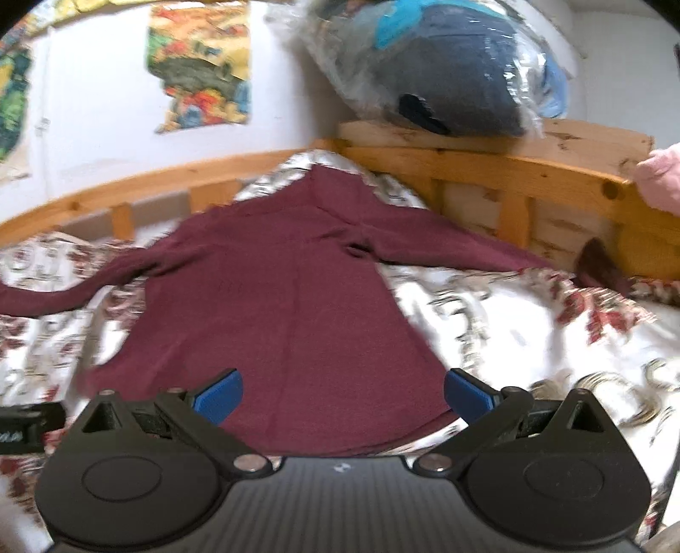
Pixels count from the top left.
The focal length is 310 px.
**Question:** Tell me the distance from the viewpoint to the surface at (597, 329).
1) 13 cm
2) 20 cm
**Answer:** 2

**Question:** How far is the surface at (460, 84) located from the surface at (597, 329)?
1) 12 cm
2) 19 cm
3) 52 cm
4) 32 cm
**Answer:** 4

**Question:** Quick one: the surface at (344, 201) or the surface at (425, 260), which is farther out from the camera?
1) the surface at (344, 201)
2) the surface at (425, 260)
**Answer:** 1

